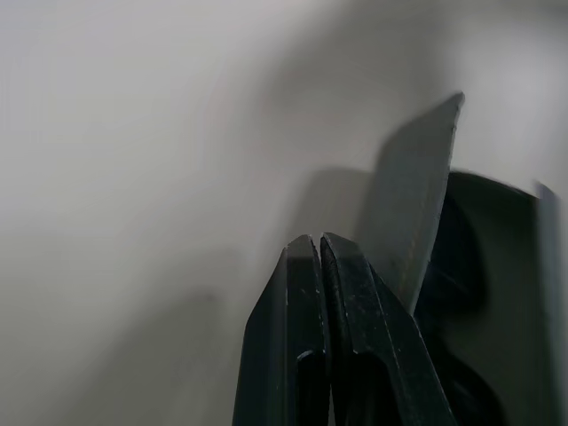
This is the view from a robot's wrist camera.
1. Depth of the point at 290,302 from the viewer?
A) 0.020 m B) 0.066 m C) 0.118 m D) 0.036 m
B
2. Could you estimate how far the point at 307,274 is from the camera?
A) 0.071 m B) 0.046 m
A
3. Tell me the distance from the camera to the point at 387,294.
A) 0.068 m B) 0.147 m
A
4. What's the additional depth of the point at 278,210 compared with the point at 366,295?
A) 0.097 m B) 0.063 m
B
5. How far off is the point at 397,316 from whoever took this picture?
A) 0.064 m B) 0.023 m C) 0.038 m
A
